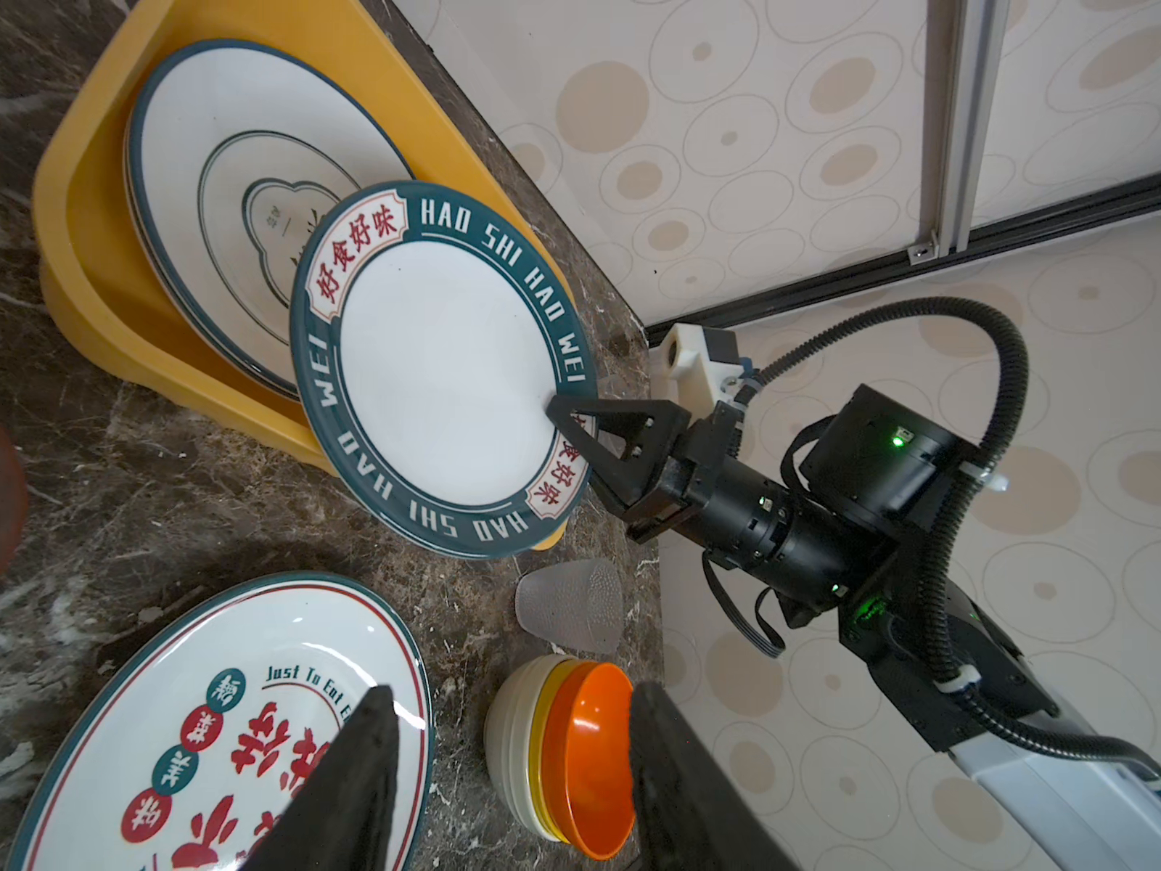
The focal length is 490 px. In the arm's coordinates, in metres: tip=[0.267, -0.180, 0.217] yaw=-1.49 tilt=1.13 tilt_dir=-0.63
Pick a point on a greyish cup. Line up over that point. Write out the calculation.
Greyish cup: at (570, 603)
Where the gripper would land: (127, 656)
Gap right in the image ≈ 0.288 m
Gap up in the image ≈ 0.016 m
Image right, in the arm's axes = (cos(yaw), sin(yaw)) = (cos(-1.49), sin(-1.49)) = (0.081, -0.997)
Image up, in the arm's axes = (-sin(yaw), cos(yaw)) = (0.997, 0.081)
Move = gap right · image right + gap up · image up = 0.288 · (0.081, -0.997) + 0.016 · (0.997, 0.081) = (0.039, -0.286) m
Goal = tip + move = (0.267, -0.180) + (0.039, -0.286) = (0.306, -0.466) m
Distance to move = √(0.039² + (-0.286)²) = 0.289 m
Already lined up (within 0.02 m)? 0.289 ≥ 0.02, so no
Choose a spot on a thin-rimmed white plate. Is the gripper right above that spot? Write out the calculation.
Thin-rimmed white plate: at (228, 173)
Where the gripper would land: (127, 656)
Gap right in the image ≈ 0.003 m
Gap up in the image ≈ 0.228 m
Image right, in the arm's axes = (cos(yaw), sin(yaw)) = (cos(-1.49), sin(-1.49)) = (0.081, -0.997)
Image up, in the arm's axes = (-sin(yaw), cos(yaw)) = (0.997, 0.081)
Move = gap right · image right + gap up · image up = 0.003 · (0.081, -0.997) + 0.228 · (0.997, 0.081) = (0.228, 0.015) m
Goal = tip + move = (0.267, -0.180) + (0.228, 0.015) = (0.495, -0.165) m
Distance to move = √(0.228² + 0.015²) = 0.228 m
Lined up (within 0.02 m)? 0.228 ≥ 0.02, so no
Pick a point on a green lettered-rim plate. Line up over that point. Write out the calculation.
Green lettered-rim plate: at (447, 378)
Where the gripper would land: (127, 656)
Gap right in the image ≈ 0.104 m
Gap up in the image ≈ 0.132 m
Image right, in the arm's axes = (cos(yaw), sin(yaw)) = (cos(-1.49), sin(-1.49)) = (0.081, -0.997)
Image up, in the arm's axes = (-sin(yaw), cos(yaw)) = (0.997, 0.081)
Move = gap right · image right + gap up · image up = 0.104 · (0.081, -0.997) + 0.132 · (0.997, 0.081) = (0.140, -0.093) m
Goal = tip + move = (0.267, -0.180) + (0.140, -0.093) = (0.407, -0.273) m
Distance to move = √(0.140² + (-0.093)²) = 0.168 m
Already lined up (within 0.02 m)? 0.168 ≥ 0.02, so no
